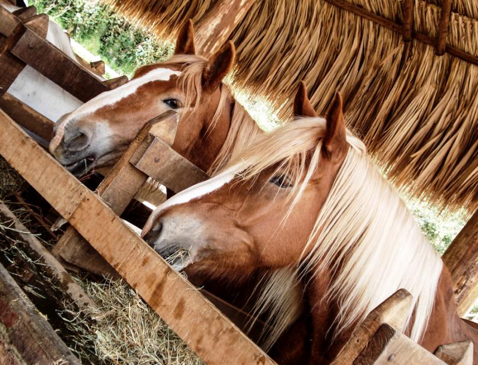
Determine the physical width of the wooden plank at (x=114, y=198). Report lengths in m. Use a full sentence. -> Edge to edge, the wooden plank at (x=114, y=198) spans 0.10 m.
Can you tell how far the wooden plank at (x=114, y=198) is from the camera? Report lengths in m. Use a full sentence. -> In this image, the depth of the wooden plank at (x=114, y=198) is roughly 2.15 m.
